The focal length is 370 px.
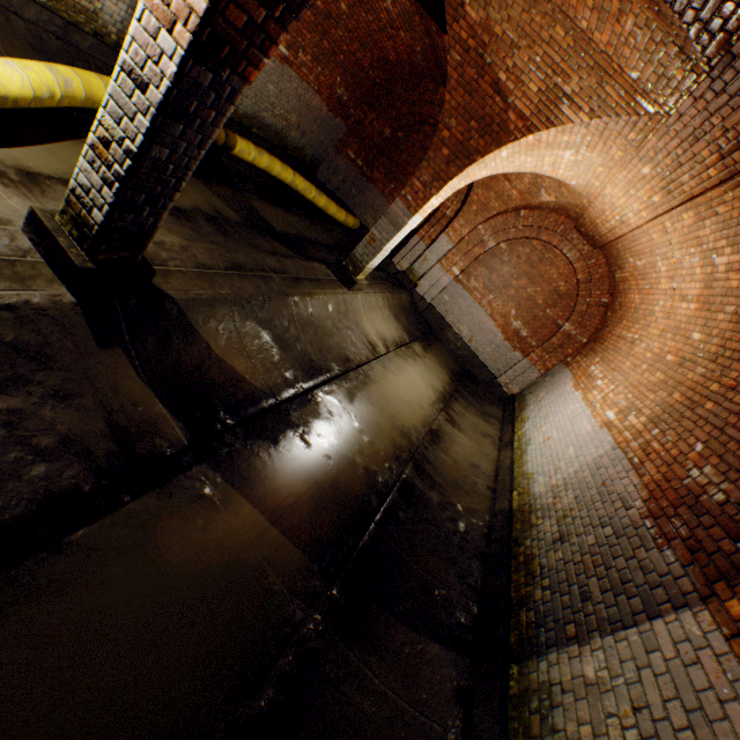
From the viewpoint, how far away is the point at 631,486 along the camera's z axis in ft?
12.8

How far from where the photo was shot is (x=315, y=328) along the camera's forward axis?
5.73 m

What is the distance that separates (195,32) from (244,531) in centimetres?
332

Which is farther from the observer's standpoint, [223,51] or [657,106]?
[657,106]

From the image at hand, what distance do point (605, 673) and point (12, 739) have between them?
3.32 metres

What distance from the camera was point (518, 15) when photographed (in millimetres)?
4363

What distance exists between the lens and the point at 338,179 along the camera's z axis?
477 inches

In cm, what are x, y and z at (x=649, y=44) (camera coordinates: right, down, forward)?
(247, -288, 327)

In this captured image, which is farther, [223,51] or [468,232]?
[468,232]

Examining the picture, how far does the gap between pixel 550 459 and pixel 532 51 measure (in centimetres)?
553

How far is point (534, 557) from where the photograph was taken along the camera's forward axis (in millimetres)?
4078

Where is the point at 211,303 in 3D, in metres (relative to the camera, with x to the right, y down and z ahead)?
(-1.68, -0.70, 3.90)

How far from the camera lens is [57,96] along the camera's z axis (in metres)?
4.15

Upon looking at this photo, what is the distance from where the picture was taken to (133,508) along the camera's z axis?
256 centimetres

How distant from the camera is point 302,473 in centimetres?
390

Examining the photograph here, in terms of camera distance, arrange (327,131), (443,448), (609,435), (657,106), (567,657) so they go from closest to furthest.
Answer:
(567,657)
(657,106)
(609,435)
(443,448)
(327,131)

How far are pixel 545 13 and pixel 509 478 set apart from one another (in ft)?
20.0

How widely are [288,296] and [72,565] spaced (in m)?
3.83

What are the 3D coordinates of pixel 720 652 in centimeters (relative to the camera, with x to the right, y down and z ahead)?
(202, 163, 213)

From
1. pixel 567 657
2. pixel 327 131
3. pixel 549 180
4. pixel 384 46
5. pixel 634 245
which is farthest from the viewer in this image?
pixel 327 131

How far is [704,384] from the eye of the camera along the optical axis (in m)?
4.15

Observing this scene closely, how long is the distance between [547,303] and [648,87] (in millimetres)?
7524
